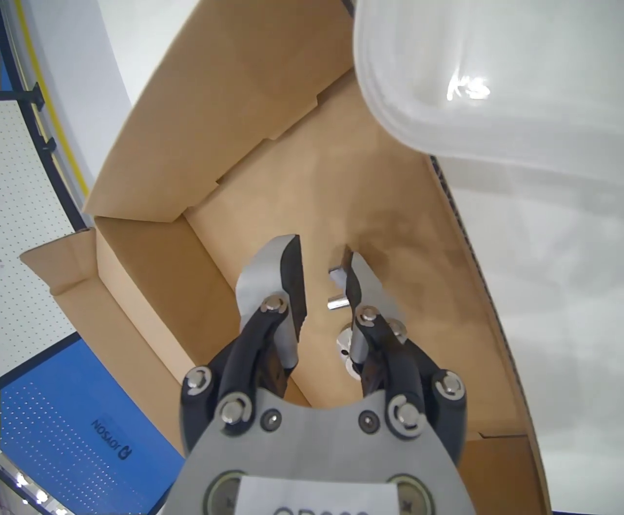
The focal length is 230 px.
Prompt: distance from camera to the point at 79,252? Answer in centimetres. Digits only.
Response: 24.7

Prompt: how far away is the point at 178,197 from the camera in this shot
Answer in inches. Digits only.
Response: 7.3

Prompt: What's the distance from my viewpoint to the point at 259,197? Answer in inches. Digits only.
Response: 7.0

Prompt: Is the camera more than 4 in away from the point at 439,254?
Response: Yep.

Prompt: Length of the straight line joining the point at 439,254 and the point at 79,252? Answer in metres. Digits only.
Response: 0.353

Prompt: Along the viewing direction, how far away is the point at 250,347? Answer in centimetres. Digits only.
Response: 7.8

